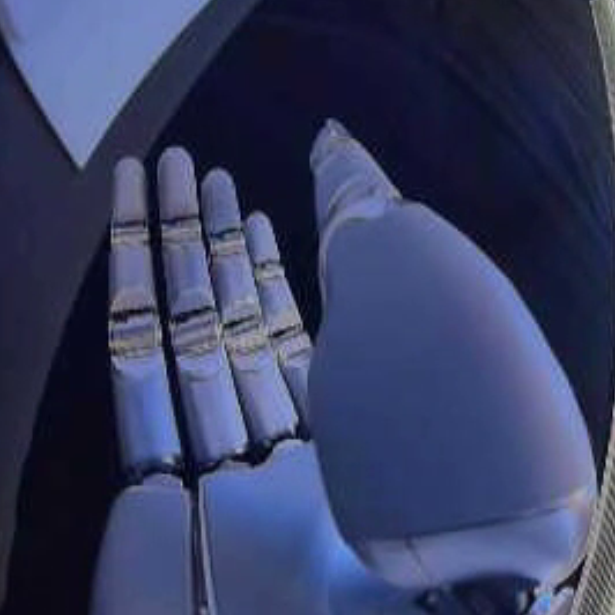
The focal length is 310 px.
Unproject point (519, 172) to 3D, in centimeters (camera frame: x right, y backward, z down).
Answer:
(75.8, -90.7, -38.0)

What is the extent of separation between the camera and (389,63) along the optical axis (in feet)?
2.693

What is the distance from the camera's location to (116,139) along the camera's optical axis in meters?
0.240

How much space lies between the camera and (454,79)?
2.885 feet

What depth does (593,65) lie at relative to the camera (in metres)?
1.201

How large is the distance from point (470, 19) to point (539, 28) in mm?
628

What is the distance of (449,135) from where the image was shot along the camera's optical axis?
2.788 ft

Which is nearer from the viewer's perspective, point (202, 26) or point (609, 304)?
point (202, 26)

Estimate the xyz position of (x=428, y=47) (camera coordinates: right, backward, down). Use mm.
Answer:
(406, -869, -723)

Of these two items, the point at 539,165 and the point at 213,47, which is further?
the point at 539,165

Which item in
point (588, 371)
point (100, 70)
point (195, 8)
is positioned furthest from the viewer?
point (588, 371)

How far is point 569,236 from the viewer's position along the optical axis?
942 millimetres

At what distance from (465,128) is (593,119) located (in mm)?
1109

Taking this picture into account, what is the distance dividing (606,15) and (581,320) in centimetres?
228.5

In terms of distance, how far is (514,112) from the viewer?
0.937 m

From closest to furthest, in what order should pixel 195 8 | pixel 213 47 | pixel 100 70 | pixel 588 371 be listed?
1. pixel 100 70
2. pixel 195 8
3. pixel 213 47
4. pixel 588 371

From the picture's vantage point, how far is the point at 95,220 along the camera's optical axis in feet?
0.875

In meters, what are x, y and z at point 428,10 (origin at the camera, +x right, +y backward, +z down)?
(0.434, -0.891, -0.896)

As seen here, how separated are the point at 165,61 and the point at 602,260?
5.359ft

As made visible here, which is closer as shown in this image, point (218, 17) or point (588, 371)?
point (218, 17)

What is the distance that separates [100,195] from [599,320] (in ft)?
5.224

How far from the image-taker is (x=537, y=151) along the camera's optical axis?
3.103ft

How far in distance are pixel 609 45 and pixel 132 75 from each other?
2848 millimetres
